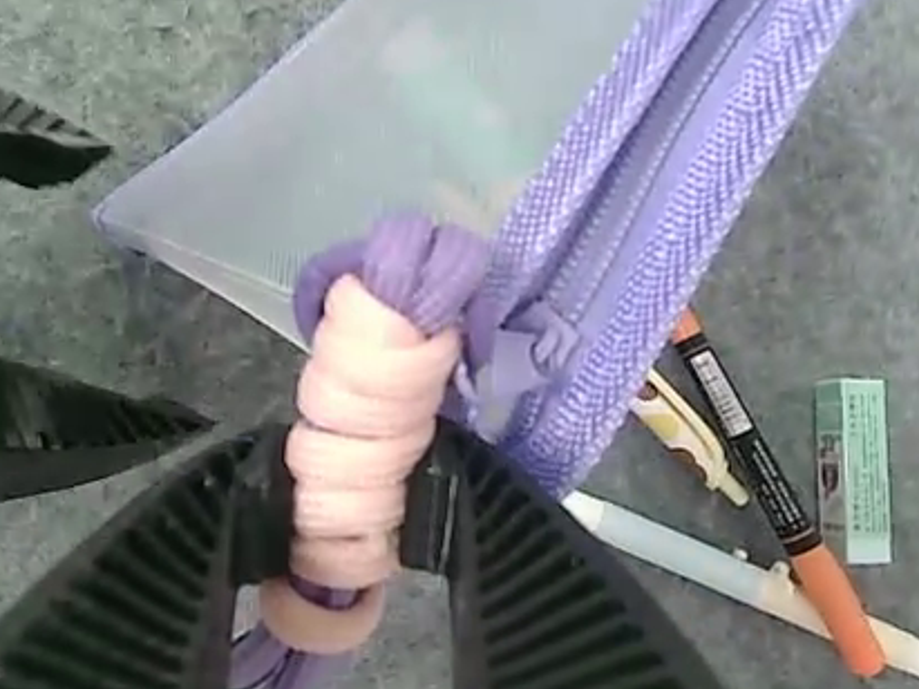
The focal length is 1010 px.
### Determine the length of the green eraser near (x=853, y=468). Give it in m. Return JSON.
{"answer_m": 0.059}

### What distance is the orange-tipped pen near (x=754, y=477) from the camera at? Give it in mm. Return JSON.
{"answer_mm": 323}

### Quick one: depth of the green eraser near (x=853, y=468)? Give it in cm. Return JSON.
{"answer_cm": 32.6}

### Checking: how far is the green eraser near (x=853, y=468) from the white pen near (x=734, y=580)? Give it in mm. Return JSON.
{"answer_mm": 53}

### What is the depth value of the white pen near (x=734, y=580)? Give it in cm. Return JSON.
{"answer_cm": 32.1}

